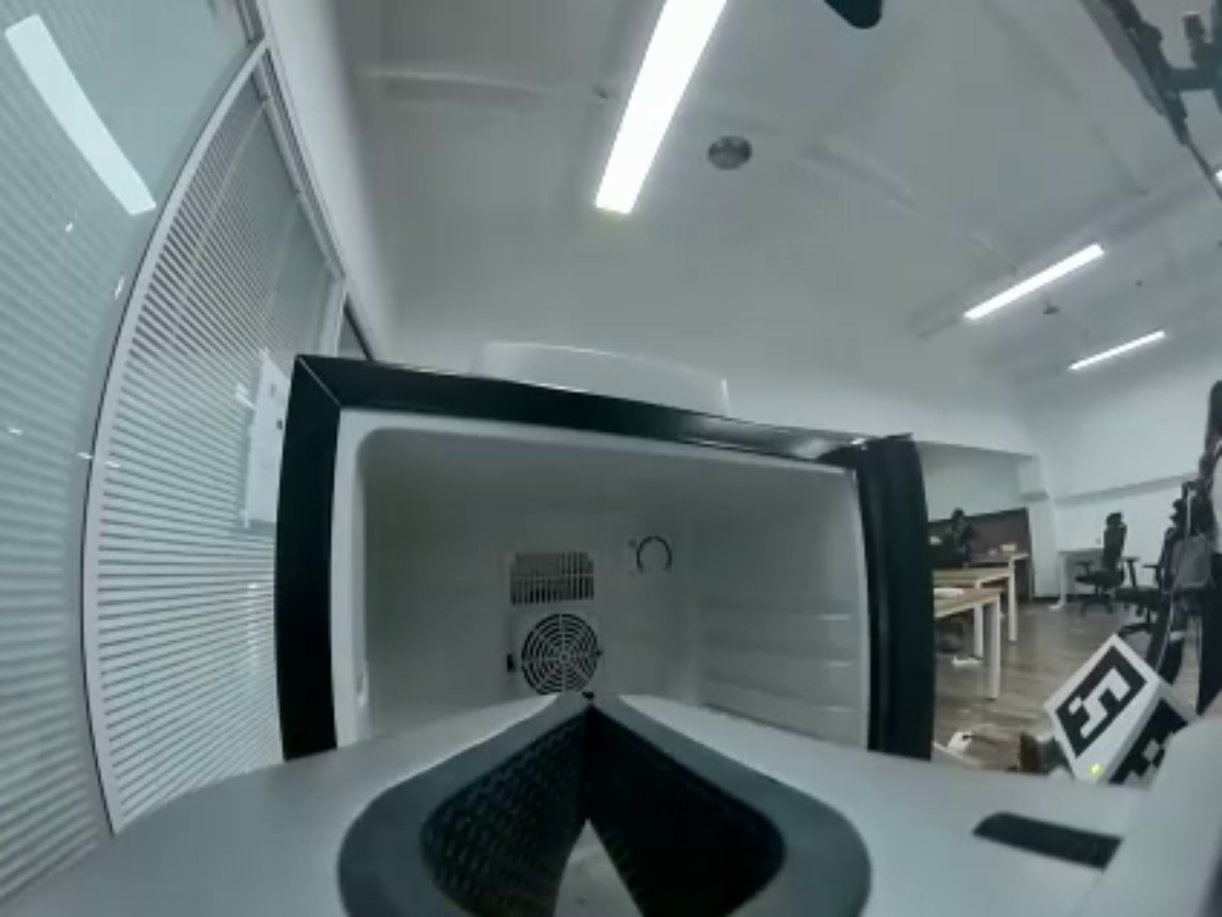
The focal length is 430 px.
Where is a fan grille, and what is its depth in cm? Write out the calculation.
Pixel: (560, 653)
Edge pixels: (518, 661), (598, 645)
Size in the image = sqrt((598 - 518)**2 + (661 - 645)**2) = 82 px
True size ~ 7.9 cm
Depth = focal length * true size / size in the image = 430 * 7.9 / 82 = 41.4 cm
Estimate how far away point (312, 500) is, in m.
0.155
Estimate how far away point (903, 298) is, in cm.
324.5
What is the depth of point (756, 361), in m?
3.345
